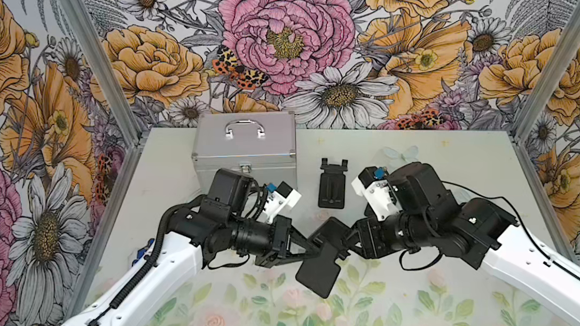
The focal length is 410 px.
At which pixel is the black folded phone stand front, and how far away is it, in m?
(332, 183), 1.029 m
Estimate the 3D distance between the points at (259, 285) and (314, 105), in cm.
54.7
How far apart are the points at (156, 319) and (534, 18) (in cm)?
113.4
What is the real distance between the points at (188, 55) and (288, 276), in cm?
62.2
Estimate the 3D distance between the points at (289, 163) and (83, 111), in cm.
53.2
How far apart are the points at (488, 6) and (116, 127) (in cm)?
105.5
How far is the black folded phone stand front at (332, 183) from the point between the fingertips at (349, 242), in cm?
30.3
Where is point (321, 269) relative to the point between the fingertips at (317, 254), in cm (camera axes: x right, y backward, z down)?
0.7, -0.1, 2.8
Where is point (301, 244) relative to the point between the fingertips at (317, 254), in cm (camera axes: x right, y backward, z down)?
-2.9, 0.7, -1.8
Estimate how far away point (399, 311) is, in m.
0.889
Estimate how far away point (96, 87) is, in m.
1.082
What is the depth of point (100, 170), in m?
1.095
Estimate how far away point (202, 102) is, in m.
1.190
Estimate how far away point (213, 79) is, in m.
1.128
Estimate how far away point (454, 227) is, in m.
0.520
